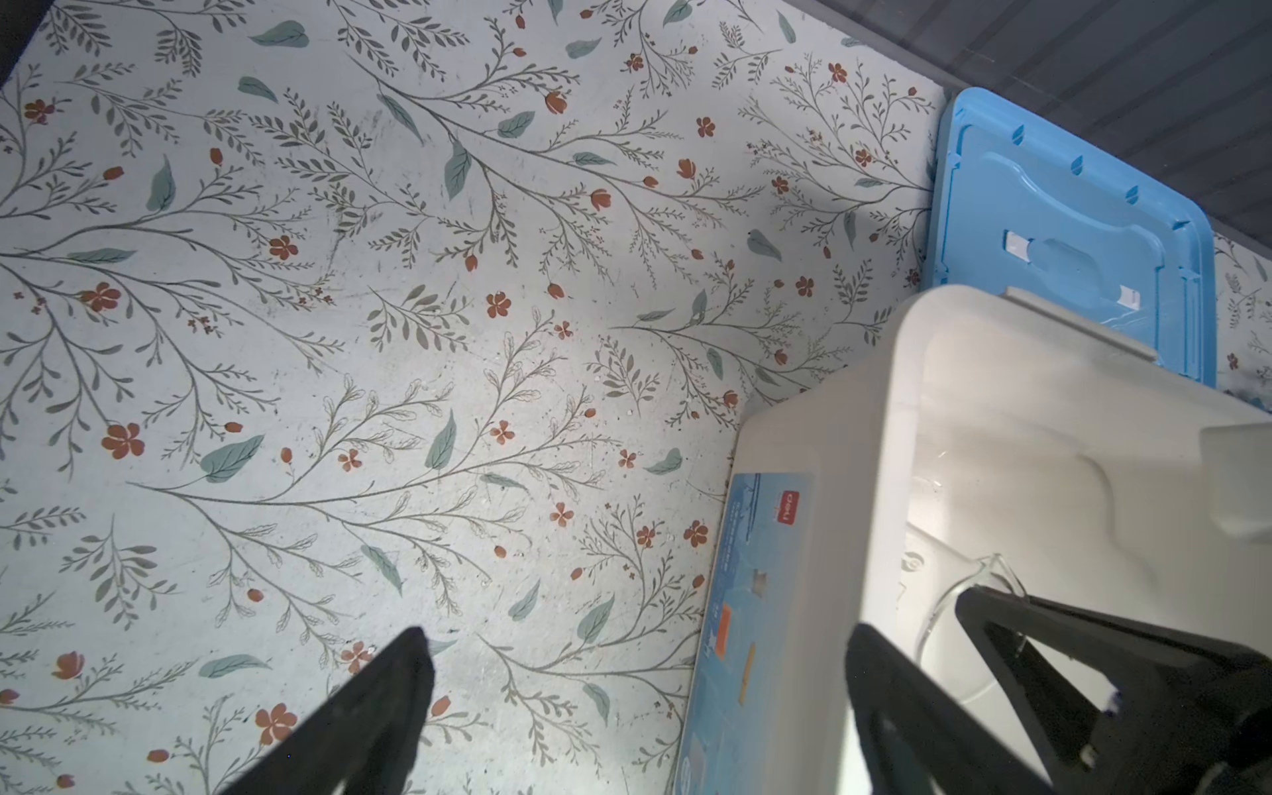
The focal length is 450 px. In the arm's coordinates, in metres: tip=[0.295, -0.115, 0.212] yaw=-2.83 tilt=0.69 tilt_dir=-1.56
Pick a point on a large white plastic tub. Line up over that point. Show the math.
Large white plastic tub: at (1004, 432)
Where the gripper would land: (558, 543)
Offset right in the image: about 0.252 m
Offset up in the image: about 0.062 m
Image right, in the arm's axes = (cos(yaw), sin(yaw)) = (cos(-2.83), sin(-2.83)) = (-0.952, -0.307)
Image up, in the arm's axes = (-sin(yaw), cos(yaw)) = (0.307, -0.952)
Move = offset right * image right + offset up * image up = 0.252 * (-0.952, -0.307) + 0.062 * (0.307, -0.952) = (-0.221, -0.136) m
Target = tip + move = (0.295, -0.115) + (-0.221, -0.136) = (0.074, -0.251) m
Length of the move = sqrt((-0.221)^2 + (-0.136)^2) = 0.259 m
Already lined up (within 0.02 m)? 0.259 >= 0.02, so no
